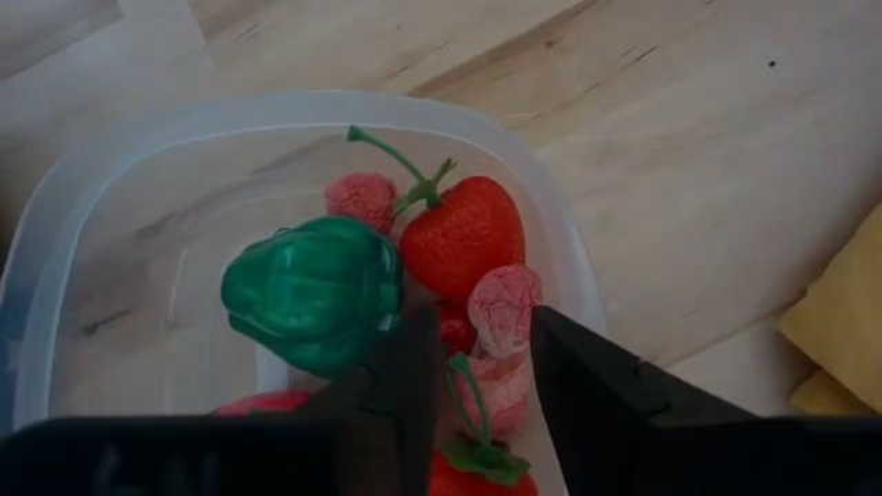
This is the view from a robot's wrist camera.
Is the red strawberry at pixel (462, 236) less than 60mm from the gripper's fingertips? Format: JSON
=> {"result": true}
